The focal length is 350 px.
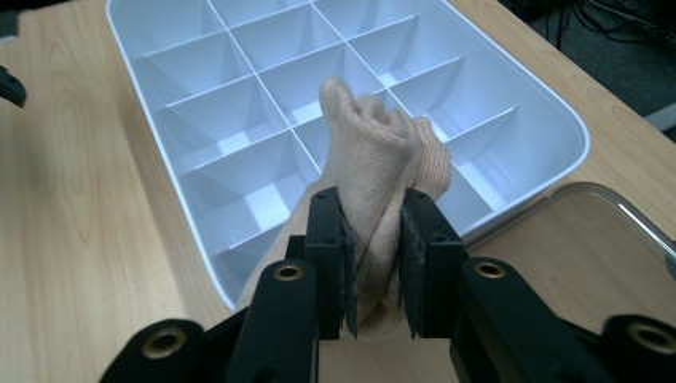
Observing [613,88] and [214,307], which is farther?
[613,88]

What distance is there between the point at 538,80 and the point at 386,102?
0.103m

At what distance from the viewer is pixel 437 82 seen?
28.5 cm

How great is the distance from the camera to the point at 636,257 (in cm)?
25.2

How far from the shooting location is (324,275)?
0.071m

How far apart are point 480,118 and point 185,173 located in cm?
23.3

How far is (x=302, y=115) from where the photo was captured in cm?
31.2

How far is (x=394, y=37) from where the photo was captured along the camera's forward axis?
12.08 inches

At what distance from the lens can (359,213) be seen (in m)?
0.087

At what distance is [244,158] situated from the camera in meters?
0.238

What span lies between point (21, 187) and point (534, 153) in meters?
0.405

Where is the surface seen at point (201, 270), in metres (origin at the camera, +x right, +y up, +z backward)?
(-0.097, -0.057, -0.248)

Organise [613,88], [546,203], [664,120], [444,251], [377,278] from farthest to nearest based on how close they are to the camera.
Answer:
[613,88]
[664,120]
[546,203]
[377,278]
[444,251]

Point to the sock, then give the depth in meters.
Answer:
[381,181], 0.085 meters

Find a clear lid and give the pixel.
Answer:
(606, 232)

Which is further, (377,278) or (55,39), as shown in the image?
(55,39)

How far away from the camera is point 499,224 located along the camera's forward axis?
261 mm

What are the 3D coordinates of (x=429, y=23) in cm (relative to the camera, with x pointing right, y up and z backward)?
(7.9, 14.4, -29.5)

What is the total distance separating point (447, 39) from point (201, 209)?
235mm
